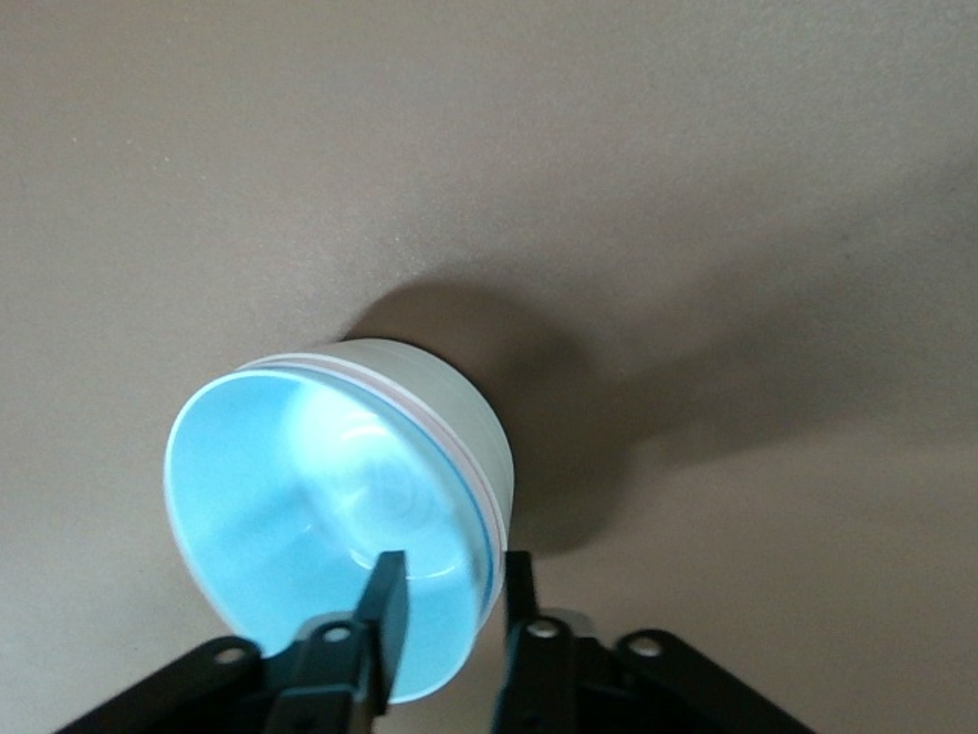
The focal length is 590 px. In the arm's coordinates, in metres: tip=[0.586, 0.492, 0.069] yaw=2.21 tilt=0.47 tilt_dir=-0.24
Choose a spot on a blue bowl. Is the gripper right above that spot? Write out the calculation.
Blue bowl: pixel (306, 490)
Where the gripper would land: (513, 485)
Gap right in the picture ≈ -0.077 m
Gap up in the picture ≈ -0.011 m
Picture right, in the arm's axes = (cos(yaw), sin(yaw)) = (cos(2.21), sin(2.21)) = (-0.597, 0.803)
Picture up, in the arm's axes = (-sin(yaw), cos(yaw)) = (-0.803, -0.597)
Move = gap right × picture right + gap up × picture up = -0.077 × (-0.597, 0.803) + (-0.011) × (-0.803, -0.597) = (0.055, -0.055) m
Target = tip + move = (0.586, 0.492) + (0.055, -0.055) = (0.641, 0.437) m
Length of the move = √(0.055² + (-0.055)²) = 0.078 m
Lined up (within 0.02 m)? 0.078 ≥ 0.02, so no
